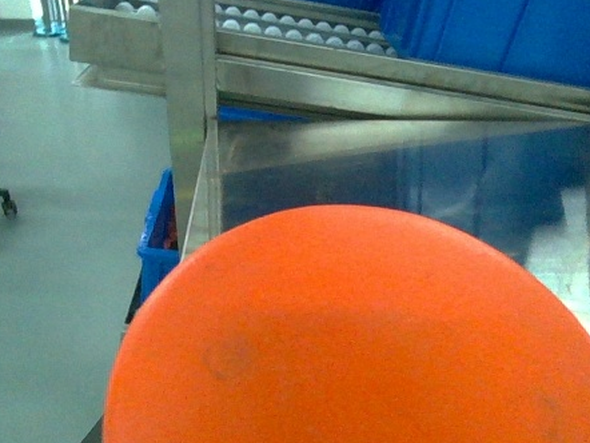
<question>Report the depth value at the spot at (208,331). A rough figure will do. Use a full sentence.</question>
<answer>The scene depth at the spot at (208,331) is 66 mm.</answer>
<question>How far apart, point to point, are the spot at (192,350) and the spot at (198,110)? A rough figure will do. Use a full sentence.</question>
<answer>As the crow flies, the spot at (192,350) to the spot at (198,110) is 664 mm.</answer>
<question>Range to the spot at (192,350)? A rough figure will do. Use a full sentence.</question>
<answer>The distance between the lens and the spot at (192,350) is 65 mm.</answer>
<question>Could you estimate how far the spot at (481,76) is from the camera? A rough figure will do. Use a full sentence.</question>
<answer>The spot at (481,76) appears at a camera distance of 763 mm.</answer>
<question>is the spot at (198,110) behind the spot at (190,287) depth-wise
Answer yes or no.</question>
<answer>Yes</answer>
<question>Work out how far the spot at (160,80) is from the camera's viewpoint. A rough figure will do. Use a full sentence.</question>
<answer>From the look of it, the spot at (160,80) is 727 mm from the camera.</answer>
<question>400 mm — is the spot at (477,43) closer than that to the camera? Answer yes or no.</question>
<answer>No</answer>
